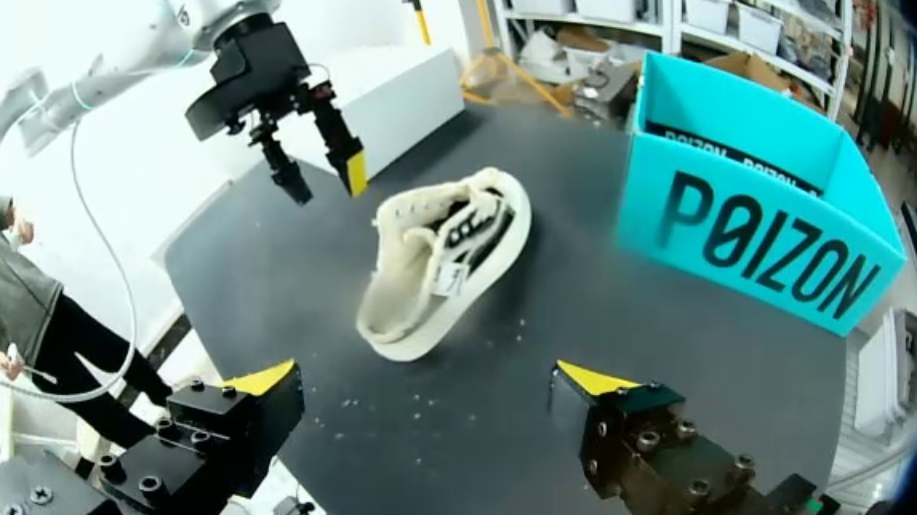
Prompt: Which of the two, the cream shoe or the desk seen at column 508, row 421, is further from the camera?
Response: the cream shoe

Prompt: The cream shoe — how wide is it in reality? Roughly is fine.
Response: 13 cm

